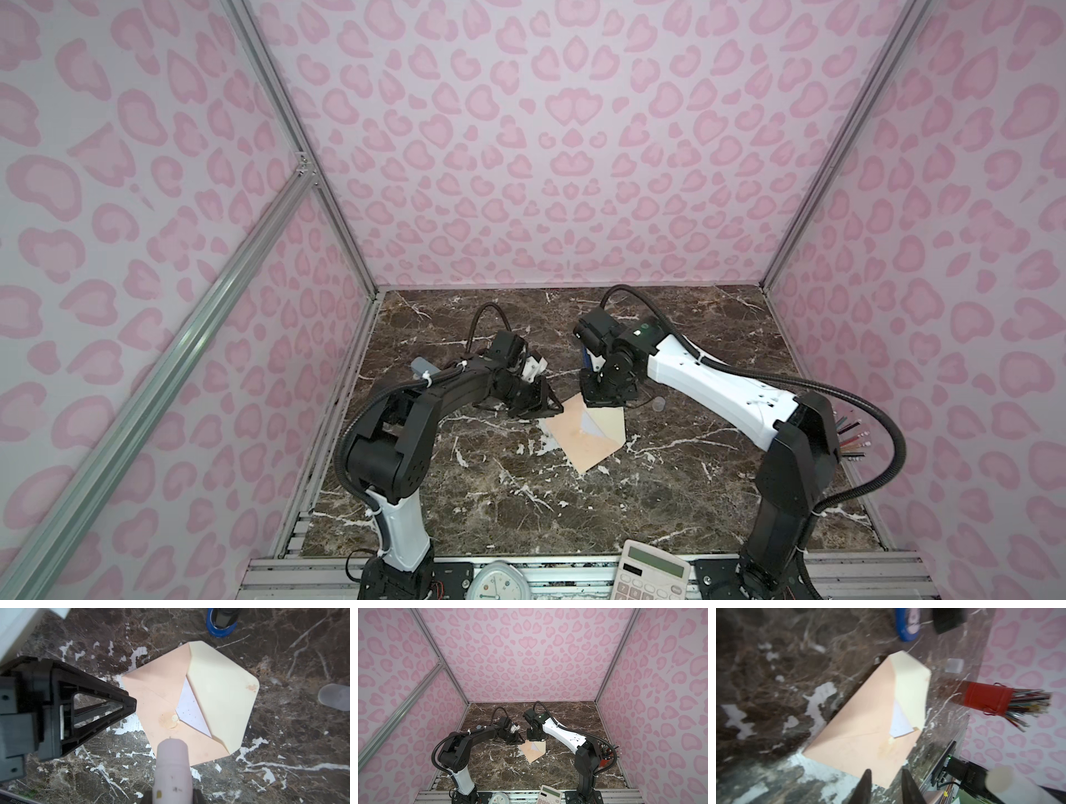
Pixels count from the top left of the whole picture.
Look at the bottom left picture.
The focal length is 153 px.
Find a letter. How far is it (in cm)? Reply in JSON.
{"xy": [192, 710], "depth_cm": 21.7}
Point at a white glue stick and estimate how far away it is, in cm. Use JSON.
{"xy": [172, 768], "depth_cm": 9.2}
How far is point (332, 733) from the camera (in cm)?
19.4
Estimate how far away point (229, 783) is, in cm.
23.5
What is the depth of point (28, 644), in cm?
25.3
